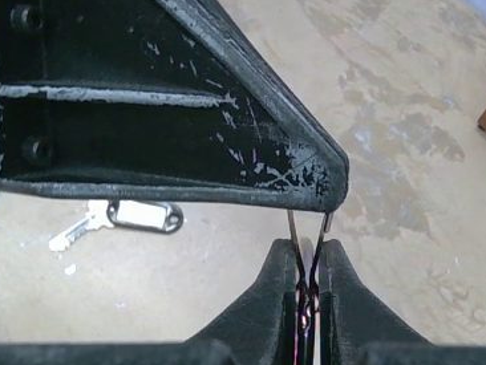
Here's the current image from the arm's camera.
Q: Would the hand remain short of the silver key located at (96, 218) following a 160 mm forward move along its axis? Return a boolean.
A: false
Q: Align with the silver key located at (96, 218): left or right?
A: left
